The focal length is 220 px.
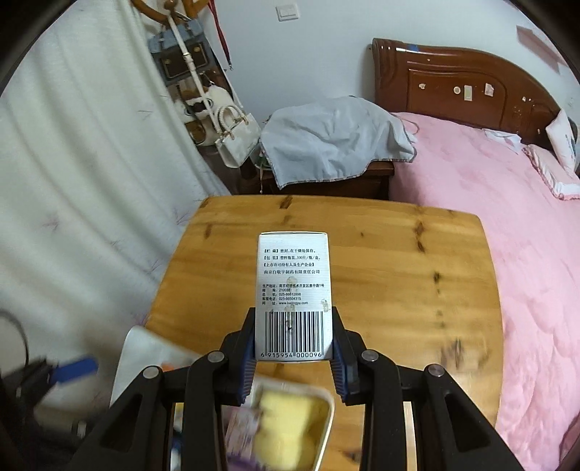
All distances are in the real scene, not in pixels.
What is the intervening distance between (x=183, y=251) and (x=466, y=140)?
1095 mm

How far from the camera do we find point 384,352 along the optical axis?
26.6cm

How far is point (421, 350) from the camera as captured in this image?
0.253 meters

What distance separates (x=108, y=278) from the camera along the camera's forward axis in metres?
0.369

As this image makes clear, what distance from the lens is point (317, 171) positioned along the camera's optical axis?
72.6 centimetres

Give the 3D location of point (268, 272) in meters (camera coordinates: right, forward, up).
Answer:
(-0.011, 0.106, -0.008)

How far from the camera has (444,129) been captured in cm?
66.4

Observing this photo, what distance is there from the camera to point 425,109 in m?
0.710

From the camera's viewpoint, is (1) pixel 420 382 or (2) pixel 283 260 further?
(2) pixel 283 260

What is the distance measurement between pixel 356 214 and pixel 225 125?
59.2cm

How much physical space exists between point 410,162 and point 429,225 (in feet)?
1.252

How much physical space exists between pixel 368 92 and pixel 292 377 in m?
1.104

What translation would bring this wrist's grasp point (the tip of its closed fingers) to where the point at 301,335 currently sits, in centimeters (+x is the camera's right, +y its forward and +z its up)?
(0.3, -3.4, 0.1)

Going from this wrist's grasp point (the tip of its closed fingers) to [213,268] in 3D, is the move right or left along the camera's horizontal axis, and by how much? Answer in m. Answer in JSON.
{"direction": "left", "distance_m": 0.144}

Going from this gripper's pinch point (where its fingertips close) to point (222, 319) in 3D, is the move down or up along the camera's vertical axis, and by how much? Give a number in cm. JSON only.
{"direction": "down", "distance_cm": 6.6}

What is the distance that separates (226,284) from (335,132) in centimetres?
61.5

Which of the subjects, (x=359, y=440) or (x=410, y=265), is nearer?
(x=359, y=440)

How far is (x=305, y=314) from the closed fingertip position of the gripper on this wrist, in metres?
0.033

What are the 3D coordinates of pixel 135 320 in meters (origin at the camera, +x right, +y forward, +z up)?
(-0.394, 0.447, -0.164)

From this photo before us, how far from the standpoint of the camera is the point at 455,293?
0.921 feet

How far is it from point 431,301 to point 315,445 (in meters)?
0.255

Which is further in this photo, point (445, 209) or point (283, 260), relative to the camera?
point (445, 209)

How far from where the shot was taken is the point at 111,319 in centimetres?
38.6

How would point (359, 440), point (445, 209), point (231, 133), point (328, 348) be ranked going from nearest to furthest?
point (328, 348), point (359, 440), point (445, 209), point (231, 133)

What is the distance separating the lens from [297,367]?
0.280 m

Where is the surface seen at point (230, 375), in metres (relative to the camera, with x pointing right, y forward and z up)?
(-0.022, 0.071, -0.044)

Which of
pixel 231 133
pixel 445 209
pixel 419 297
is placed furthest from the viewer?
pixel 231 133
